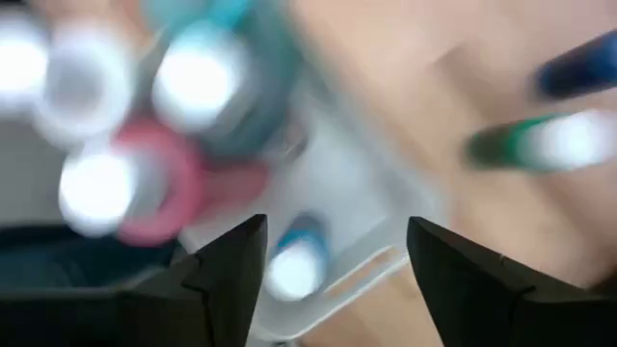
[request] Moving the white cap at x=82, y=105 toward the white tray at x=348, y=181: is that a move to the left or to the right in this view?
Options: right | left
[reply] right
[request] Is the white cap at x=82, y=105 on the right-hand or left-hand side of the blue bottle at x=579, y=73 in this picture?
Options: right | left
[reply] left
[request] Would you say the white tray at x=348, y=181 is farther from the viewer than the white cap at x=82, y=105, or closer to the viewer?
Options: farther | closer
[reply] farther
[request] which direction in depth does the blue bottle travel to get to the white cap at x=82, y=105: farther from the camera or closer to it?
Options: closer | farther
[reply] closer
